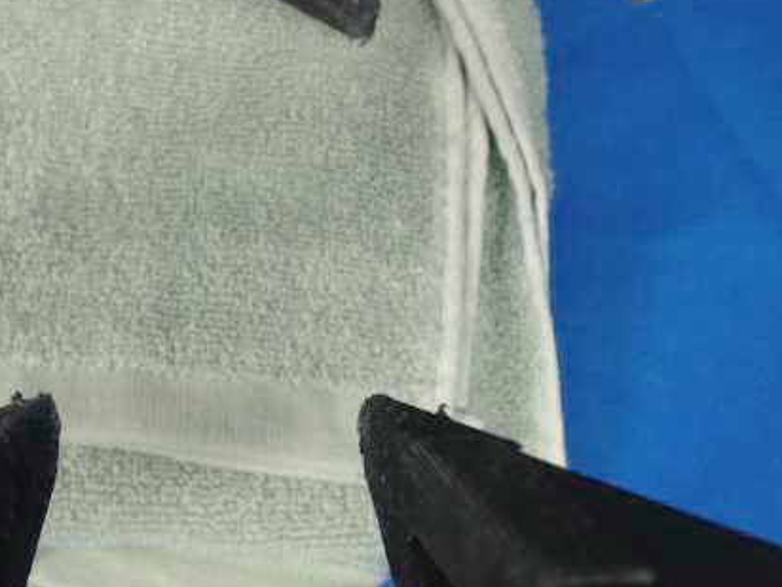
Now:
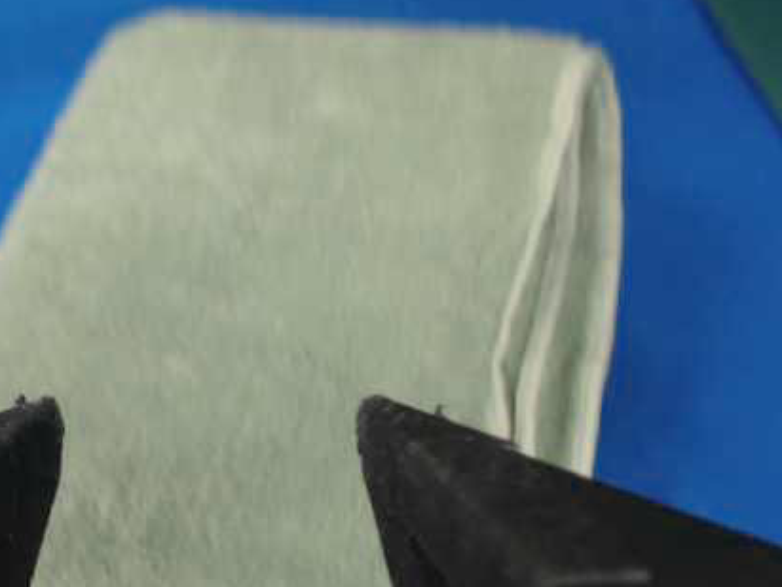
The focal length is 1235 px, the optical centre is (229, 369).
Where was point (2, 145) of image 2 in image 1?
out of view
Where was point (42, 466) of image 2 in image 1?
on the gripper
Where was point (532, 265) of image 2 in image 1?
out of view
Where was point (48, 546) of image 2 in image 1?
out of view
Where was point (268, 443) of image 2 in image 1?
[167, 54]
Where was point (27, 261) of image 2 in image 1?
out of view
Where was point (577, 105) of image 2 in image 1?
out of view
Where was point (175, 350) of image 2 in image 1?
out of view
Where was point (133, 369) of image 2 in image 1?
out of view
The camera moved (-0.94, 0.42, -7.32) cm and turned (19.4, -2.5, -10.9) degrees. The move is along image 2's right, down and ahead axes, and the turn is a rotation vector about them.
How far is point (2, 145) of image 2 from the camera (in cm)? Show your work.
In image 1: out of view, so can't triangulate
Depth ≈ 49.7 cm
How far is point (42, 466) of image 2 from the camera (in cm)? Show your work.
In image 1: it moves with the camera, so can't triangulate
Depth ≈ 14.3 cm
